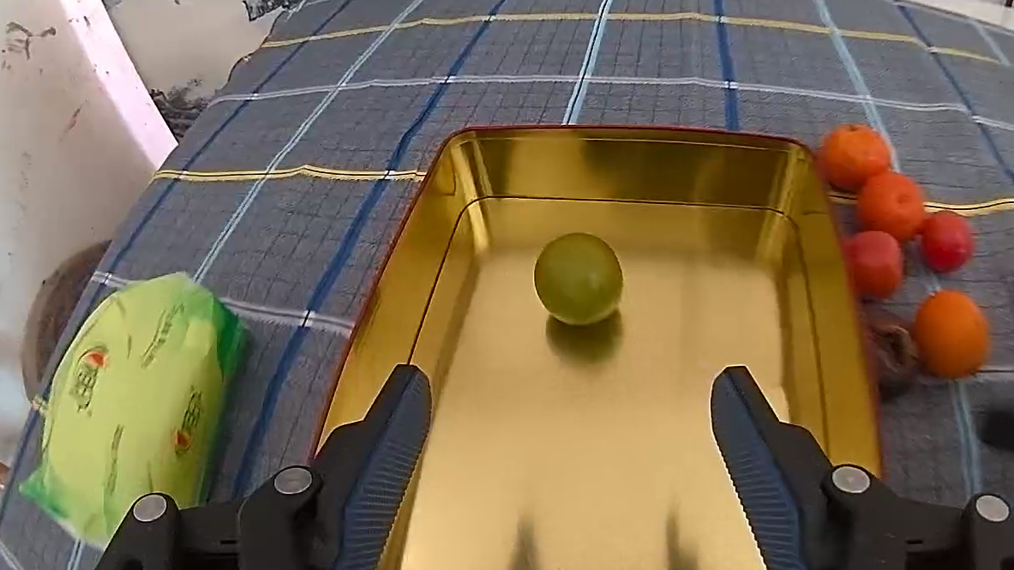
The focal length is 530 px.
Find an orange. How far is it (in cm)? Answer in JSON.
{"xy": [951, 323], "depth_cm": 17.3}
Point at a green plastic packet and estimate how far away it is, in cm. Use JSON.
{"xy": [137, 393], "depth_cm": 15.4}
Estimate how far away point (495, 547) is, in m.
0.165
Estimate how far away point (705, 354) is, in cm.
21.2
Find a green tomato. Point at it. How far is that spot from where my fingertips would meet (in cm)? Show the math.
Where the fingertips would meet: pixel (569, 376), depth ≈ 13.1 cm
Green tomato: pixel (575, 269), depth ≈ 20.6 cm
Forward = object depth − fingertip depth = 20.6 − 13.1 = 7.5 cm
Right of the fingertips ≈ 0.2 cm
Down from the fingertips ≈ -2.3 cm
Distance = √(forward² + right² + down²) = √(7.5² + 0.2² + (-2.3)²) = 7.8 cm
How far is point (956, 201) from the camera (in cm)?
25.5
